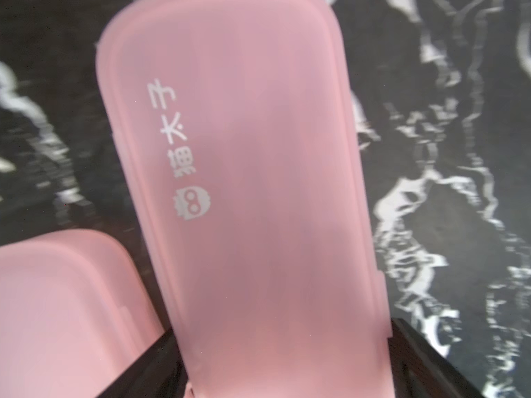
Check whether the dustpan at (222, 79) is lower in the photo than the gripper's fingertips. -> Nope
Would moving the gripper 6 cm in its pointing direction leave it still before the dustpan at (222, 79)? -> Nope
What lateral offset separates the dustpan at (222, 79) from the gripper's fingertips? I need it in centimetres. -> 2.6 cm left
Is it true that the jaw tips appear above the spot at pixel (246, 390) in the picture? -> Yep
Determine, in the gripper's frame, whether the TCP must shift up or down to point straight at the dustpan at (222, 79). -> Up
